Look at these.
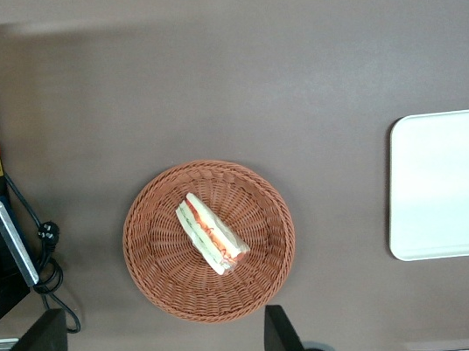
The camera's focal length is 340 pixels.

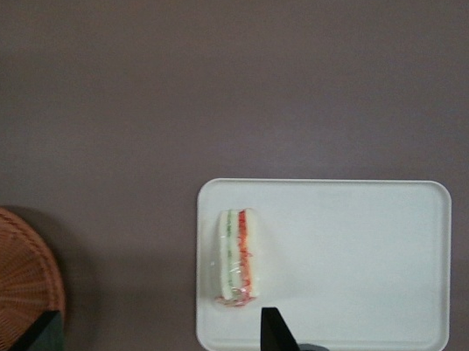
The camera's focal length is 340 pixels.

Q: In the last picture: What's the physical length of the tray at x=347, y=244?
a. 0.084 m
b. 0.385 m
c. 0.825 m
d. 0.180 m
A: b
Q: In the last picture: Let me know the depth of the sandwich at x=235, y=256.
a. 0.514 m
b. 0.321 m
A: a
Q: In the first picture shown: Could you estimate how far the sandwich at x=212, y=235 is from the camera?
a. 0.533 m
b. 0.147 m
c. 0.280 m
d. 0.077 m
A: a
